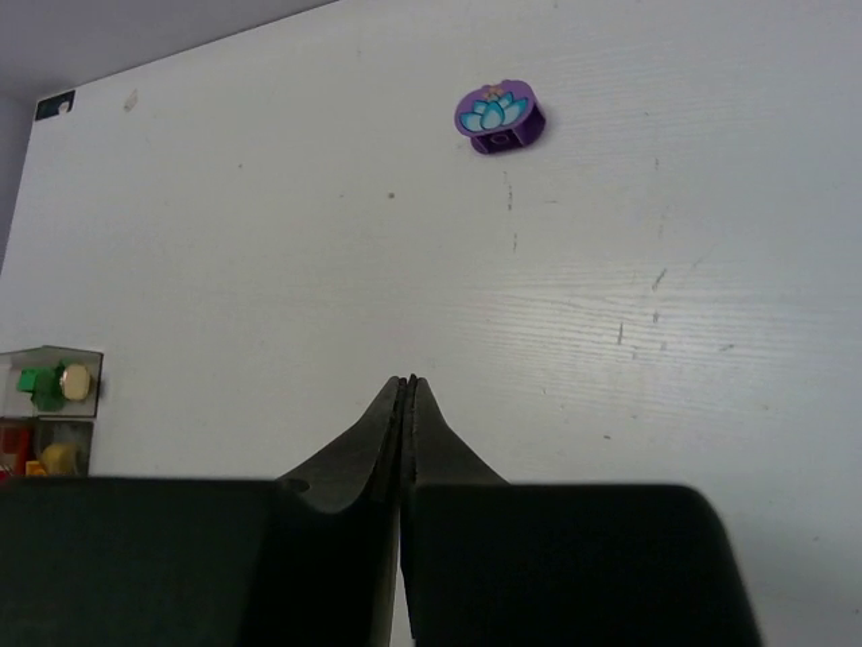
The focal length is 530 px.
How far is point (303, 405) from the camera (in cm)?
47.2
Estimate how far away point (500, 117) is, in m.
0.39
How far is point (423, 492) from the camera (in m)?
0.03
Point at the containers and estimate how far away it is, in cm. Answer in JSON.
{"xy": [85, 361], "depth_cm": 61.8}
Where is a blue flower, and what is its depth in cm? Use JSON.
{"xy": [499, 117], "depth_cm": 38.7}
